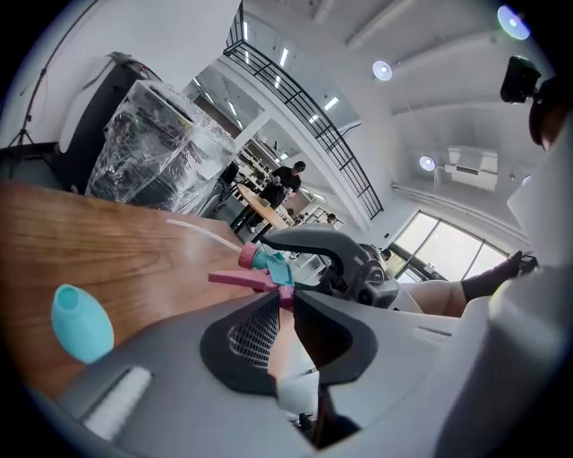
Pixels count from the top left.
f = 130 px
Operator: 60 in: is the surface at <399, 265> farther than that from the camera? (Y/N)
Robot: Y.
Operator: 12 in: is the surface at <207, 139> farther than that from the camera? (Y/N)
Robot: Y.
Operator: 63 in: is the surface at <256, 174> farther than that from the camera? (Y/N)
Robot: Y.
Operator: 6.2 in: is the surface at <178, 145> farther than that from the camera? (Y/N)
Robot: Y.
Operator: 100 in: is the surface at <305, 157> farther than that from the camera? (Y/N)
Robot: Y.
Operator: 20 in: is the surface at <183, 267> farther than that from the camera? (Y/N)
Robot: N.
